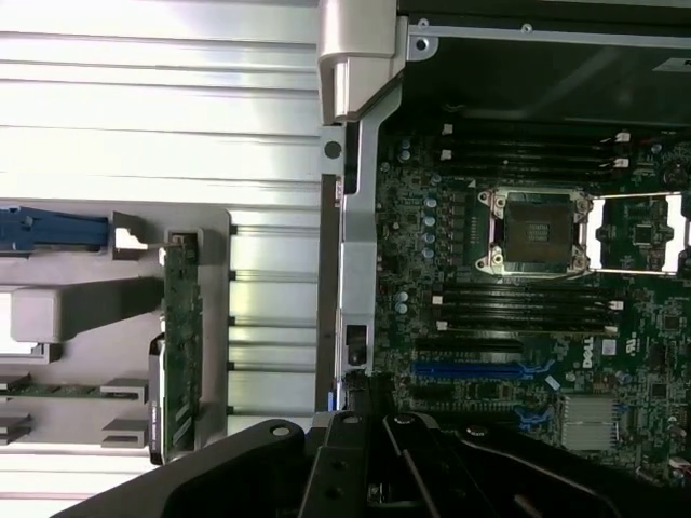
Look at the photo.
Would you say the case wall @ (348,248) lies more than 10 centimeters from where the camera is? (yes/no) Yes
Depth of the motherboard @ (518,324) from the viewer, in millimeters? 353 millimeters or so.
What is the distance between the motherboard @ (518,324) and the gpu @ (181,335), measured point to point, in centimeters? Somewhere around 26.7 centimeters.
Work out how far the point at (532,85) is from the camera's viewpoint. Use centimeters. Estimated at 27.9 centimeters.
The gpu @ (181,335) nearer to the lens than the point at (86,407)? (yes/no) Yes
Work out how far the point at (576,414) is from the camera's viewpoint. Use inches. Around 13.8 inches.
